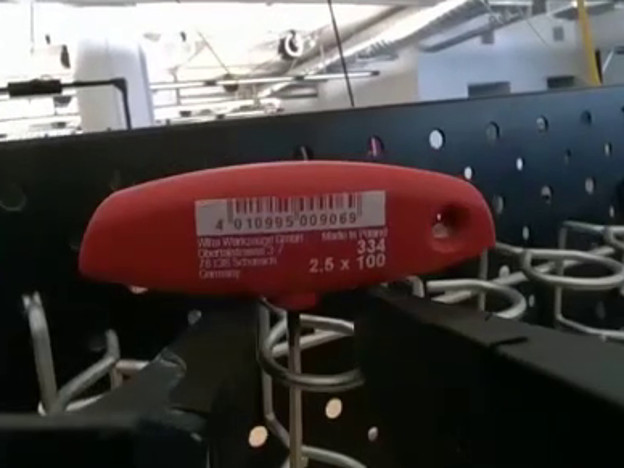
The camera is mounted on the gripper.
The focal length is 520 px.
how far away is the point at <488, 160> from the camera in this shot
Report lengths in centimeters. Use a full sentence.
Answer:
The point at <488, 160> has a depth from the camera of 18.3 centimeters.
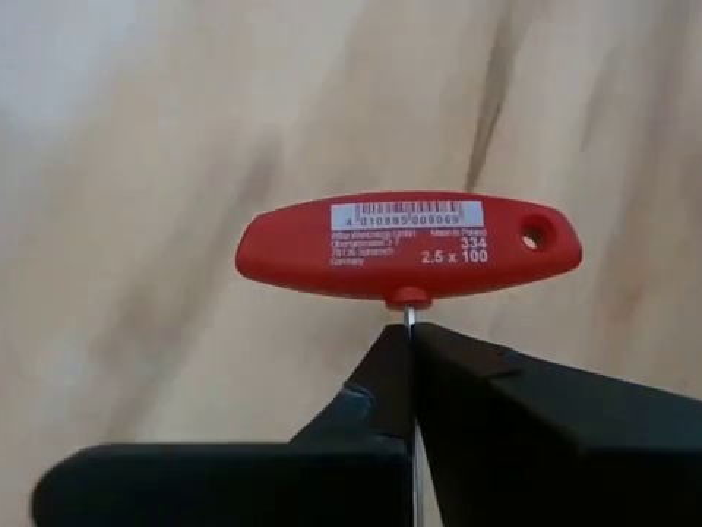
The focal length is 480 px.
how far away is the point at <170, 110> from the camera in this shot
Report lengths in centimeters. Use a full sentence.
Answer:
The point at <170, 110> has a depth from the camera of 20.2 centimeters.
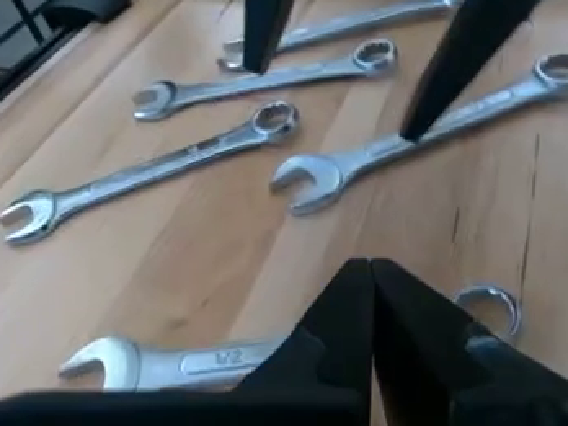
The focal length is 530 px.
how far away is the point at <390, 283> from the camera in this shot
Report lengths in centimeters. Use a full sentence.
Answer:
The point at <390, 283> has a depth from the camera of 9.1 centimeters.
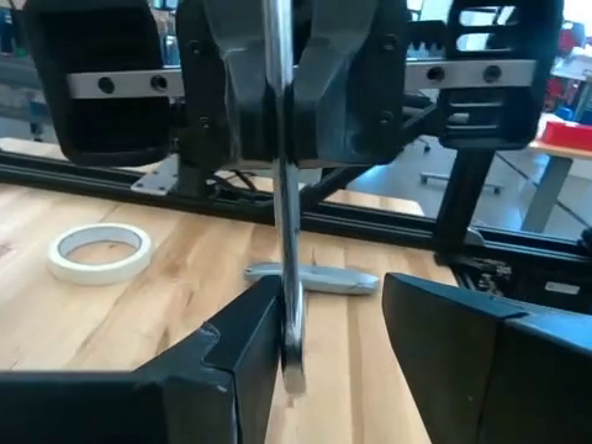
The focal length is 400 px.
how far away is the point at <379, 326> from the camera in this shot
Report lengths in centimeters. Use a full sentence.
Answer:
The point at <379, 326> has a depth from the camera of 39.6 centimeters.
